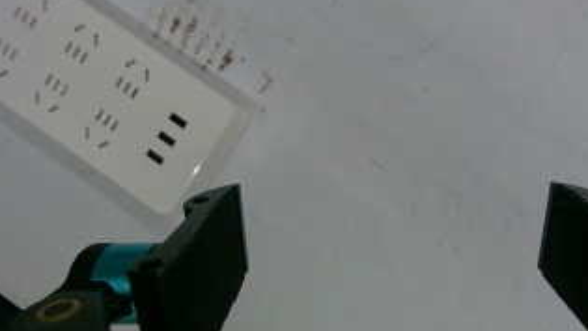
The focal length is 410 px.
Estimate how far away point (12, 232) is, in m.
0.30
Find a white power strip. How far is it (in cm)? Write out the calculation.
Position in the image: (86, 85)
Edge pixels: (39, 126), (111, 20)
Span in pixels = √((111 - 39)² + (126 - 20)²) = 128 px
Real span ≈ 8.4 cm
Distance from the camera = focal length · real span / span in pixels = 410 · 8.4 / 128 = 26.9 cm
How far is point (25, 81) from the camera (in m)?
0.26
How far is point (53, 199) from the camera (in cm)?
29.5
